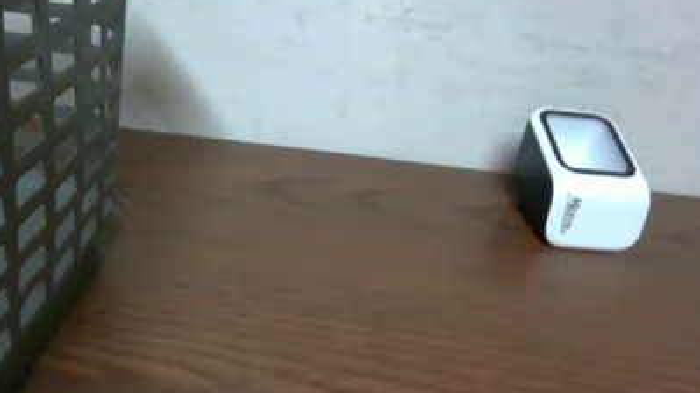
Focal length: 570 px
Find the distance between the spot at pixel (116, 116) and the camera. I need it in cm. 35.2 cm
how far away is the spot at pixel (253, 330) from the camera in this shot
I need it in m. 0.354 m
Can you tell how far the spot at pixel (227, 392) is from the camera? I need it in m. 0.307 m
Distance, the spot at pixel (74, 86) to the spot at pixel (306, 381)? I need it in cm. 20.1 cm
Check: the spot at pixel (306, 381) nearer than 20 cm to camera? no
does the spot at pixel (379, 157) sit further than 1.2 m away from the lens no
